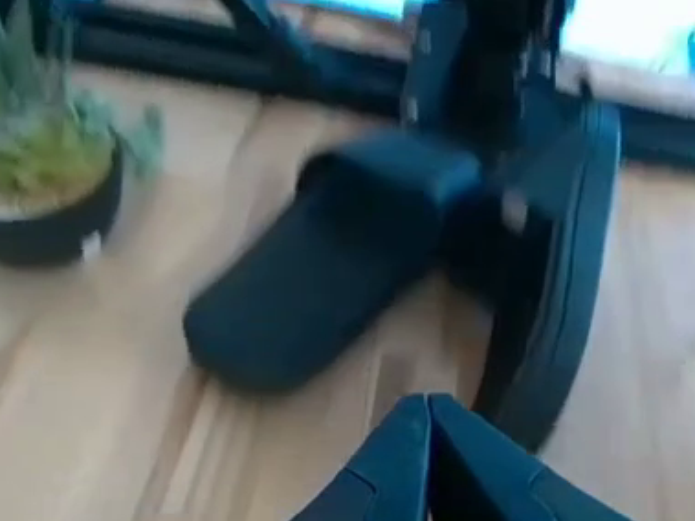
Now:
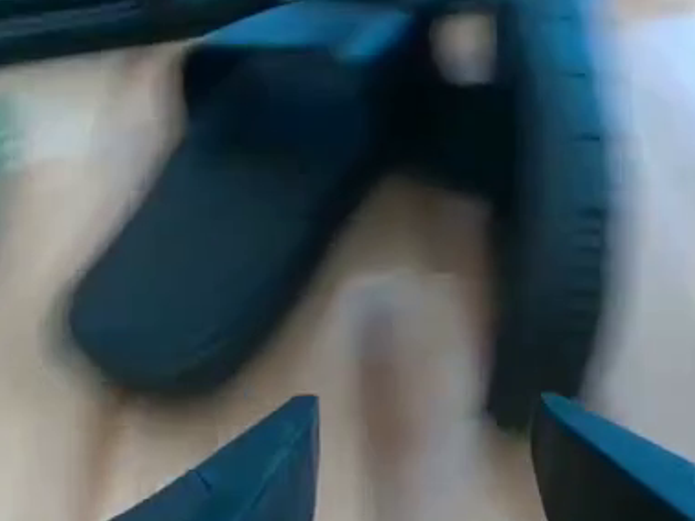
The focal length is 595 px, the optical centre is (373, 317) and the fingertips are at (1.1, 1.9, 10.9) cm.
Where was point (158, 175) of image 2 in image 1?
[269, 226]
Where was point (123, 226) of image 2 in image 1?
[240, 259]
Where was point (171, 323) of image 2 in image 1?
[263, 343]
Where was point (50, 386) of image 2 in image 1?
[159, 355]
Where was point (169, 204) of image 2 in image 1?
[274, 253]
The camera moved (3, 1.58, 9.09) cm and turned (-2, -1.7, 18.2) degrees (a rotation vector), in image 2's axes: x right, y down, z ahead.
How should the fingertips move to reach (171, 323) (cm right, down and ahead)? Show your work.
In image 1: (263, 343)
Lens distortion: small
Corrected for the turn = (263, 343) rotated by (2, 1.7, -18.2) degrees = (291, 353)
Parallax in x = 291 − 171 = 120 px
Pixels from centre = 291 − 373 = -82 px
Depth = (focal length × move right − pixels from centre × move ahead) / parallax = (595 × 3 − (-82) × 9.09) / 120 = (1785 − (-745.38)) / 120 = 2530.38 / 120 = 21.1 cm
Right of the camera = (x − centre x) × depth / focal length = (171 − 373) × 21.1 / 595 = -7.2 cm
Down from the camera = (y − centre y) × depth / focal length = (323 − 317) × 21.1 / 595 = 0.2 cm
From the fingertips = (right, down, depth) − fingertips = (-7.2, 0.2, 21.1) − (1.1, 1.9, 10.9) = (-8.3, -1.7, 10.2) cm
Between the fingers? no
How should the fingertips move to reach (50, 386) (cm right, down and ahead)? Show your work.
In image 1: (159, 355)
Lens distortion: small
Corrected for the turn = (159, 355) rotated by (2, 1.7, -18.2) degrees = (198, 396)
Parallax in x = 198 − 50 = 148 px
Pixels from centre = 198 − 373 = -175 px
Depth = (focal length × move right − pixels from centre × move ahead) / parallax = (595 × 3 − (-175) × 9.09) / 148 = (1785 − (-1590.75)) / 148 = 3375.75 / 148 = 22.8 cm
Right of the camera = (x − centre x) × depth / focal length = (50 − 373) × 22.8 / 595 = -12.4 cm
Down from the camera = (y − centre y) × depth / focal length = (386 − 317) × 22.8 / 595 = 2.6 cm
From the fingertips = (right, down, depth) − fingertips = (-12.4, 2.6, 22.8) − (1.1, 1.9, 10.9) = (-13.5, 0.7, 11.9) cm
Between the fingers? no
